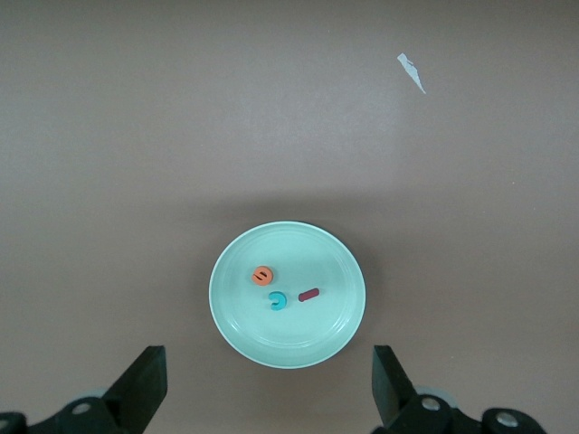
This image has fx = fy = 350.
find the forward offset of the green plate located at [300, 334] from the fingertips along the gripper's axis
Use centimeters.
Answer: 30
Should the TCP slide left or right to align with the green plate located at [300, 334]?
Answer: right
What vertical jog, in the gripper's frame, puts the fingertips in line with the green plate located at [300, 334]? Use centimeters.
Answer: 12 down
